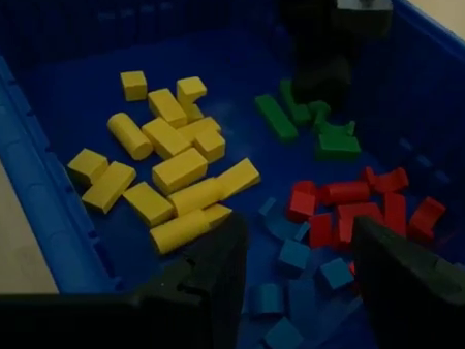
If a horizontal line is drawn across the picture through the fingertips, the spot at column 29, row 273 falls below it.
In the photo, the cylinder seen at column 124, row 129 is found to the left of the gripper.
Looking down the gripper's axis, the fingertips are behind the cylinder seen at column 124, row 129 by 31.4 cm.
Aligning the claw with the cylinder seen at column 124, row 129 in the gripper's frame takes 18.9 cm left and 4.0 cm down.
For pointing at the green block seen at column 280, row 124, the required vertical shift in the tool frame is down.
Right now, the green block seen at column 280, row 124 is 40.1 cm from the gripper tips.
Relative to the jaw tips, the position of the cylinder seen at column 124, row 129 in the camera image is higher.
